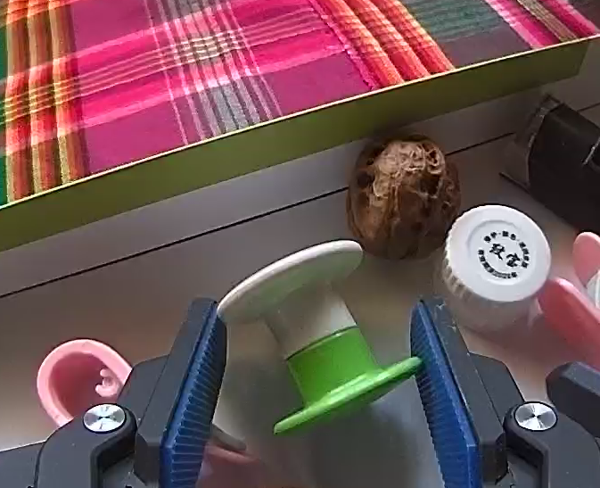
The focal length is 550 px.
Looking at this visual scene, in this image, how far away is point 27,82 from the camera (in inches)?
7.29

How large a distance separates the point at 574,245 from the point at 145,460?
117mm

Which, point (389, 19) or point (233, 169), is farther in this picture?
point (389, 19)

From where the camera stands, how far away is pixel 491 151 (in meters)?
0.159

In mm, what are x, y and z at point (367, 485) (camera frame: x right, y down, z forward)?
(15, 56, 117)

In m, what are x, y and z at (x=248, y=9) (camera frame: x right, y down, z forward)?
(-0.021, -0.091, 0.200)

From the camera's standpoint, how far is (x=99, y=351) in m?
0.115

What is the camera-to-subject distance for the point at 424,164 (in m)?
0.126

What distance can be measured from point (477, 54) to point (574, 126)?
0.062 meters

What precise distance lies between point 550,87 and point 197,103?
113mm

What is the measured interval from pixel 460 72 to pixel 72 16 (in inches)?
6.46

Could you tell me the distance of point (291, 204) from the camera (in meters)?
0.151

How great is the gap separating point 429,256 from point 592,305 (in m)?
0.045

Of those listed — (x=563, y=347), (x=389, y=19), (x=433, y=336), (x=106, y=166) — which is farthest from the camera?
(x=389, y=19)

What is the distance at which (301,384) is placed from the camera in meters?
0.107

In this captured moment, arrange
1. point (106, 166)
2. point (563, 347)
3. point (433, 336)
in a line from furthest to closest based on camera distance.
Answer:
point (106, 166), point (563, 347), point (433, 336)

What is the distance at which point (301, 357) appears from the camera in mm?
107

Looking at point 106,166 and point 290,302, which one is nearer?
point 290,302

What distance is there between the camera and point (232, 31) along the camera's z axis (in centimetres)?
19.5

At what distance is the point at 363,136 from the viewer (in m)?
0.138

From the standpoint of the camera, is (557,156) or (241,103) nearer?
(557,156)

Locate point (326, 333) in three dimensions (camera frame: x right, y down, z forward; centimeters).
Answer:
(0.5, 1.8, 10.7)

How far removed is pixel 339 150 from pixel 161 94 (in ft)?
0.248
